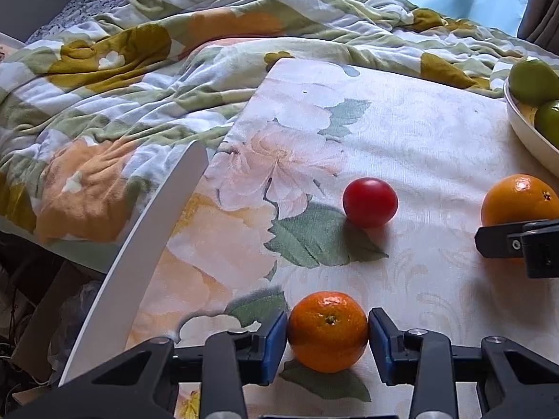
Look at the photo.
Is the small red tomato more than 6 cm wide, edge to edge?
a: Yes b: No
b: No

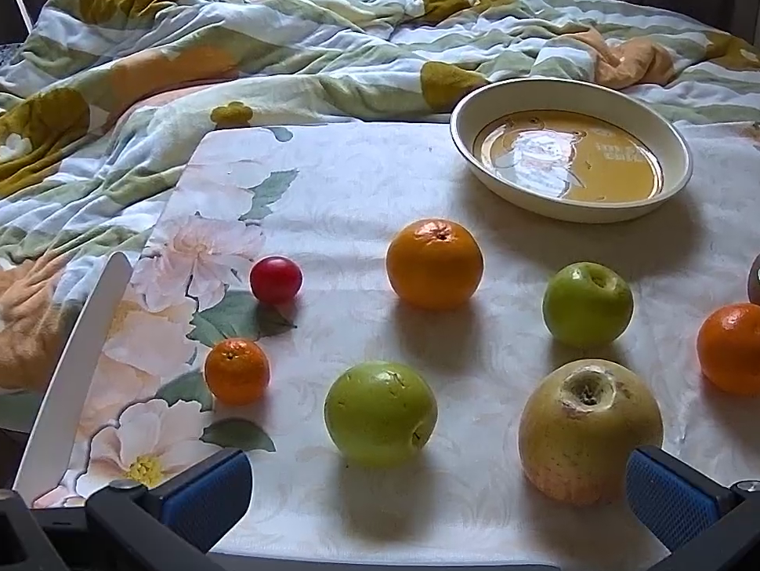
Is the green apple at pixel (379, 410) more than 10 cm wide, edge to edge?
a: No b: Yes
a: No

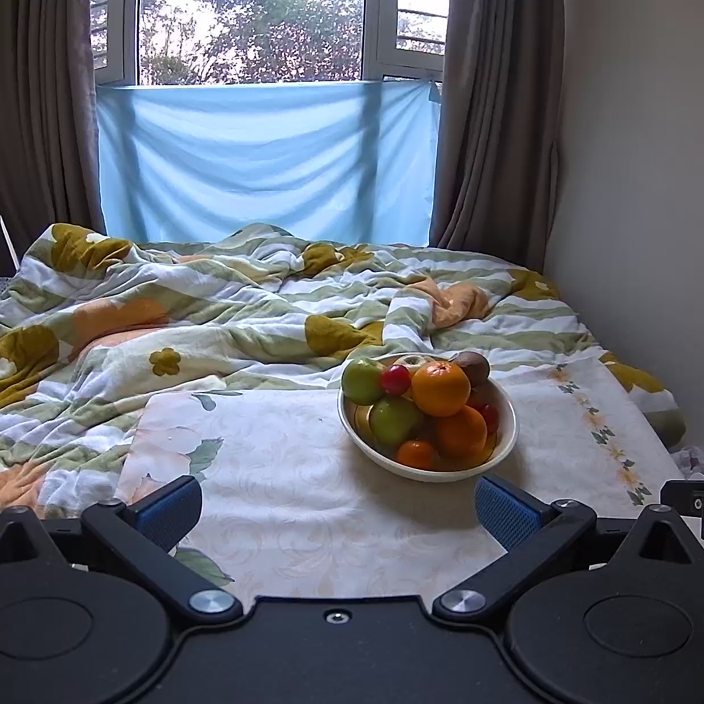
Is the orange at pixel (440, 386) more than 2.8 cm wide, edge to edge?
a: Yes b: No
a: Yes

